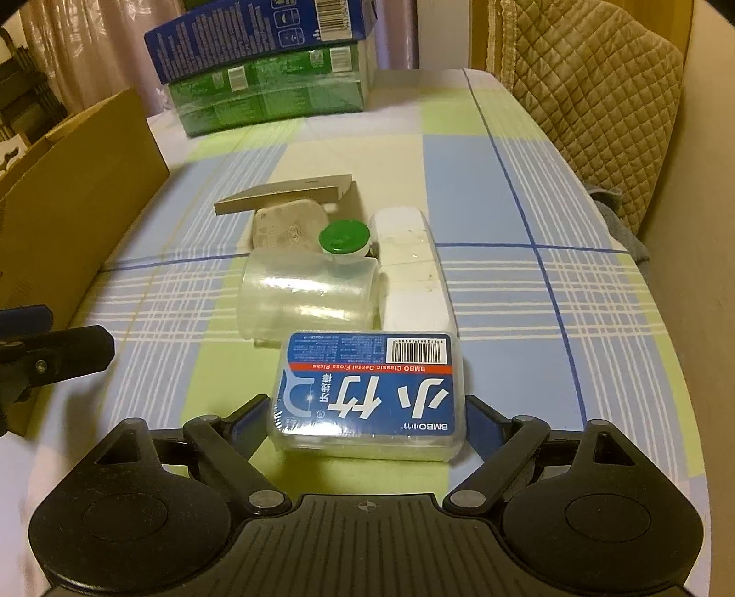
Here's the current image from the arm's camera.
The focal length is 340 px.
quick q: the checked tablecloth seen at [528, 298] farther from cam than the surface at [162, 235]? Return a boolean.
Answer: false
In this picture, how far from the camera is the surface at [232, 377]? Roughly is fine. Tell me briefly.
Answer: About 185 millimetres.
What's the z-distance of the surface at [395, 67] from the camera? Roughly is fine. Tell me briefly.
Answer: Roughly 1104 millimetres from the viewpoint.
Distance of the surface at [443, 233] from the lens? Roughly is fine. Tell me briefly.
Answer: It's 235 millimetres away.
which one is more distant the surface at [221, 225] or the surface at [251, 389]
Tell me briefly.
Answer: Farther: the surface at [221, 225]
